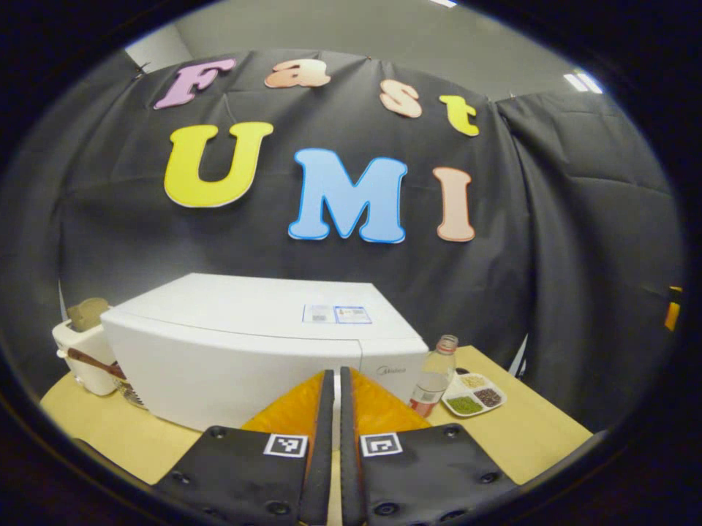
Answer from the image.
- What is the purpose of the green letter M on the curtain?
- The letter M on the curtain is blue, not green.
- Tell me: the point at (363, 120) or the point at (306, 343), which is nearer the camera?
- The point at (306, 343).
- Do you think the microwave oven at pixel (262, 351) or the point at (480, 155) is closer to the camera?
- The microwave oven at pixel (262, 351).
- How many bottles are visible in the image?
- There is one bottle.
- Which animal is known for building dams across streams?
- The beaver
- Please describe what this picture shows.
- A gripper with two fingers faces a table holding a white appliance, a bottle, and a sectioned dish of food, with colorful letters on a dark curtain behind it.
